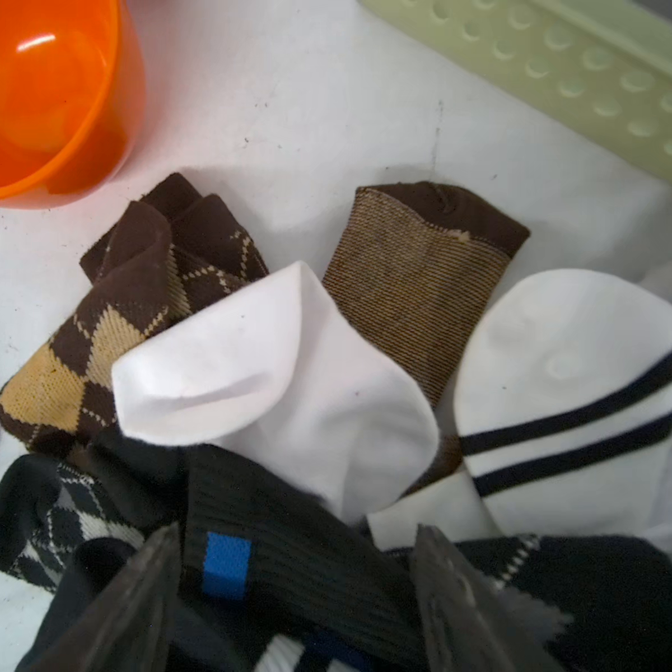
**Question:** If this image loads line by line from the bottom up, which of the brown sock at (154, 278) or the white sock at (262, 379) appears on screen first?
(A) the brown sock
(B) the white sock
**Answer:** B

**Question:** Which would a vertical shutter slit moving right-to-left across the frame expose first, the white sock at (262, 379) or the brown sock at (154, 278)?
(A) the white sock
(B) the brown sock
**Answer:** A

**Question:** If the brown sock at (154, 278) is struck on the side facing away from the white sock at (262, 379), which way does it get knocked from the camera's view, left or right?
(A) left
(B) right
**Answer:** B

